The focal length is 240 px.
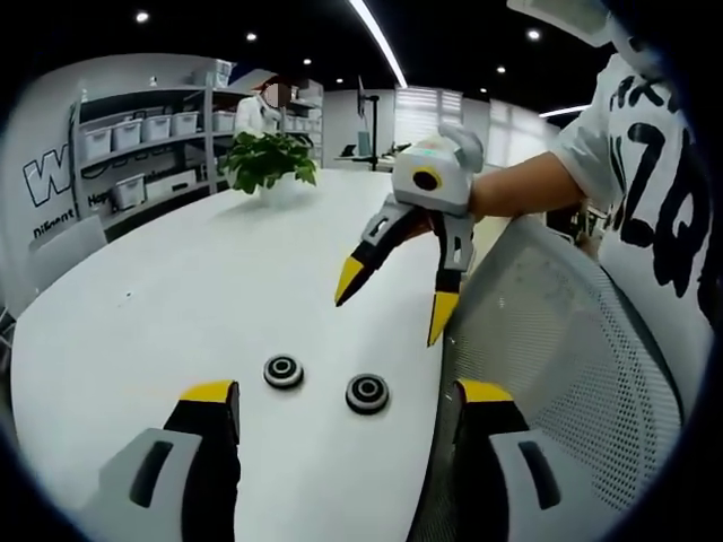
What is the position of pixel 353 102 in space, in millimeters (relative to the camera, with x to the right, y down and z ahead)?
(-62, -3874, 4364)

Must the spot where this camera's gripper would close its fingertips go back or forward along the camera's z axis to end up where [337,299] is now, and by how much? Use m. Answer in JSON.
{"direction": "forward", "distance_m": 0.116}

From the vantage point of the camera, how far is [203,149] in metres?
2.12

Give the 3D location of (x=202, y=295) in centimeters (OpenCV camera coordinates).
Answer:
(-27.3, 3.7, 36.4)

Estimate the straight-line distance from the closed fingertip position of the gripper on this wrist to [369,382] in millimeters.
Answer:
124

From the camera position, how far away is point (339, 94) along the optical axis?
14.258 ft

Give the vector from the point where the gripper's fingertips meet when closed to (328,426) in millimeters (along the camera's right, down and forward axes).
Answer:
(-30, 89, 83)

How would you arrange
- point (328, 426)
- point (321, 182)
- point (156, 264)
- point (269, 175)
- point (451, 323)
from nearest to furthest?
point (328, 426) < point (451, 323) < point (156, 264) < point (269, 175) < point (321, 182)

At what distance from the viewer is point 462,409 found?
0.08 metres

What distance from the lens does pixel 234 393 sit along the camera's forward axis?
0.299 feet

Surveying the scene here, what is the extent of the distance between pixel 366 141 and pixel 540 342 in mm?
2188

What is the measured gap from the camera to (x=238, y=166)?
716 millimetres

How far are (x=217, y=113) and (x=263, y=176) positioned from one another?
6.669 feet

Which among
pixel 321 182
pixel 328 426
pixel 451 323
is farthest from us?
pixel 321 182

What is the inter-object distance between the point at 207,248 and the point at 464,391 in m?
0.62

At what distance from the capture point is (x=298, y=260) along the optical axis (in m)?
0.48

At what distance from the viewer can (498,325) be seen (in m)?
0.25

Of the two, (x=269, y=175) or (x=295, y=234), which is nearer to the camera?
(x=295, y=234)

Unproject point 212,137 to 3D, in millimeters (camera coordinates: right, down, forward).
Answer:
(-1449, -1394, 1810)

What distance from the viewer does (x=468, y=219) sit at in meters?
0.21

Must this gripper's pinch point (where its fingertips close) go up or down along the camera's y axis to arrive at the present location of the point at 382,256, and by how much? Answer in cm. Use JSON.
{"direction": "up", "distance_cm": 7.7}

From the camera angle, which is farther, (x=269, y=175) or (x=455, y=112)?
(x=455, y=112)

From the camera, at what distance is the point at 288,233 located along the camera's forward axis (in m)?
0.61

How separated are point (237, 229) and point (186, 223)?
0.990 feet

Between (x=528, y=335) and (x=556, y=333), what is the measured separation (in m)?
0.04

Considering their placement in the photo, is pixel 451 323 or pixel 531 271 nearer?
pixel 531 271

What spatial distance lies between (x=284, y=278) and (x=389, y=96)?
576.4 centimetres
